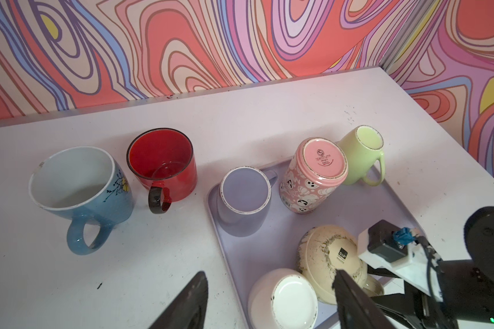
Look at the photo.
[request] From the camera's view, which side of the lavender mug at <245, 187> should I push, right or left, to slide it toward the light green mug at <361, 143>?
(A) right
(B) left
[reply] B
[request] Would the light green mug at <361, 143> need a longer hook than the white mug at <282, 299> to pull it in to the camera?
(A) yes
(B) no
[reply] A
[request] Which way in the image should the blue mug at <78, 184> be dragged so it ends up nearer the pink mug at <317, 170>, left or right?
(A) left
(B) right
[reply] B
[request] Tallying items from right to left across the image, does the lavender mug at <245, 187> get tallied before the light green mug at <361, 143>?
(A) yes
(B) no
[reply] B
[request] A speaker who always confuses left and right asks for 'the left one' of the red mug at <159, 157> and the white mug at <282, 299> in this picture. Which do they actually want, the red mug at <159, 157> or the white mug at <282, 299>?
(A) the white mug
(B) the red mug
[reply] A
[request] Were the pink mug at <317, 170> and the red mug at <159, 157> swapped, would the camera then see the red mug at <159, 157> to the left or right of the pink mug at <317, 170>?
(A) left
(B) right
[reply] B
